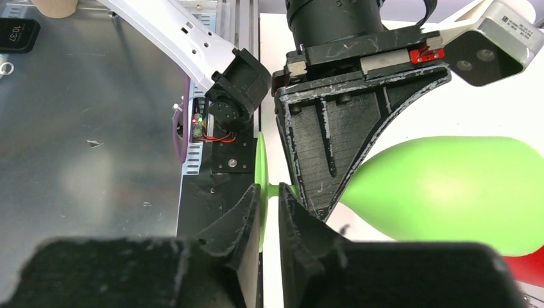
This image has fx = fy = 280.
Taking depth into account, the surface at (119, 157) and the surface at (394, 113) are 17.3in apart.
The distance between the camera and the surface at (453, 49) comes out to 7.2in.
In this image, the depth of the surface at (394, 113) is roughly 6.3in.
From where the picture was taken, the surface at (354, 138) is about 6.5in away.
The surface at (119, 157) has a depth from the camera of 17.9in.
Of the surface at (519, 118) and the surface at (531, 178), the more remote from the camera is the surface at (519, 118).
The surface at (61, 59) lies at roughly 20.2in from the camera.
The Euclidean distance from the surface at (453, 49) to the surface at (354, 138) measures 3.7in.
